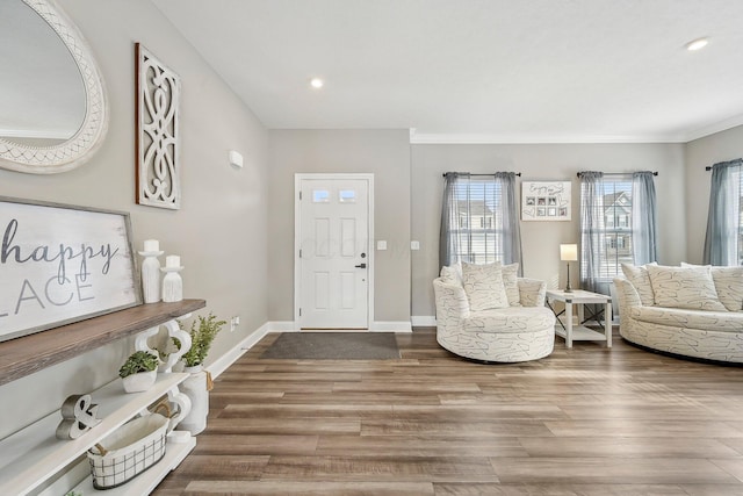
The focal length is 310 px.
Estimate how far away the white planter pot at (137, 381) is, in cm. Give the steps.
Edges: (121, 381), (157, 375)
Actual size ≈ 16.6 cm
Size in the image = √((157 − 121)² + (381 − 375)²) = 36 px
Distance from the camera = focal length × actual size / size in the image = 310 × 16.6 / 36 = 142.9 cm
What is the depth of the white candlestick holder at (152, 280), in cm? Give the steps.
Edges: (150, 251), (152, 303)
Actual size ≈ 27.2 cm
Size in the image = √((152 − 150)² + (303 − 251)²) = 52 px
Distance from the camera = focal length × actual size / size in the image = 310 × 27.2 / 52 = 162.2 cm
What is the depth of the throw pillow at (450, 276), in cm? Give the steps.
Edges: (458, 264), (458, 285)
Actual size ≈ 24.0 cm
Size in the image = 285 − 264 = 21 px
Distance from the camera = focal length × actual size / size in the image = 310 × 24.0 / 21 = 354.3 cm
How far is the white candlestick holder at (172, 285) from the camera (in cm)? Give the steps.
Edges: (172, 267), (172, 302)
Actual size ≈ 19.0 cm
Size in the image = 302 − 267 = 35 px
Distance from the camera = focal length × actual size / size in the image = 310 × 19.0 / 35 = 168.3 cm
